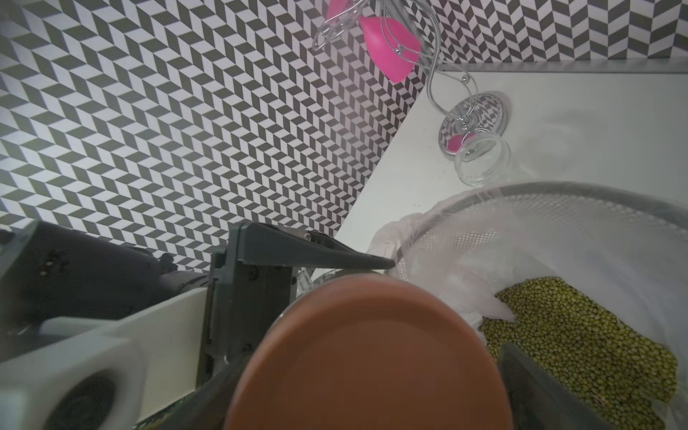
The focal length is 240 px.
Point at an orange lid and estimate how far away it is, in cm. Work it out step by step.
Pixel: (314, 378)
Edge pixels: (255, 352), (487, 352)
Apparent size = 487 - 255 = 232 px
Actual size ≈ 6.3 cm
Distance from the camera = focal length · actual size / apparent size = 240 · 6.3 / 232 = 6.5 cm
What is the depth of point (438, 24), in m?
0.561
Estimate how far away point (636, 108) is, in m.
0.350
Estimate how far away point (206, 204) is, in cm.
60.5
